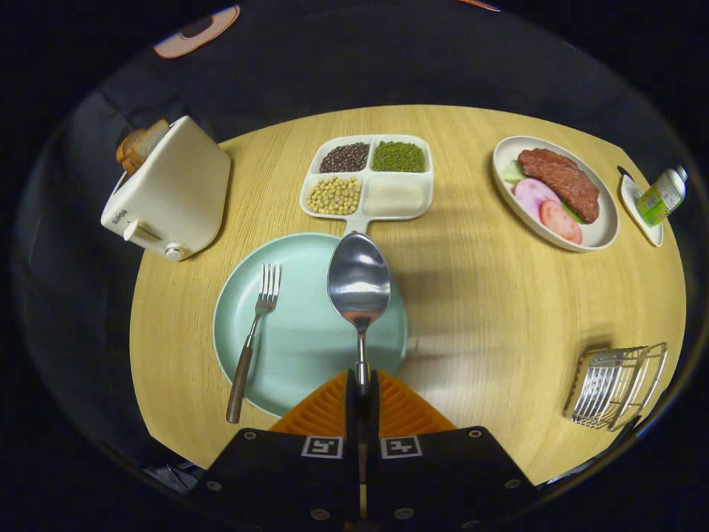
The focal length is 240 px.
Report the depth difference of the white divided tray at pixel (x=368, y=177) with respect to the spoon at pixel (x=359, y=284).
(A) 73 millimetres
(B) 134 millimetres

B

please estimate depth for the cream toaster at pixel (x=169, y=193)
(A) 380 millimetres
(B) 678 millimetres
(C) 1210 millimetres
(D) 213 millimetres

D

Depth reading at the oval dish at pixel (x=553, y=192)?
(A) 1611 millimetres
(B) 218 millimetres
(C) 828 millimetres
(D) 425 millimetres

B

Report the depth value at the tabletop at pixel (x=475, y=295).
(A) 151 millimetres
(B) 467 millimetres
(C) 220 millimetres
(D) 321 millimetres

C

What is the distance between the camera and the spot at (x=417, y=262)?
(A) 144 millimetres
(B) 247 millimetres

B

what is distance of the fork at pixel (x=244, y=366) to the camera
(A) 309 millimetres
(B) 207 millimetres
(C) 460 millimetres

B

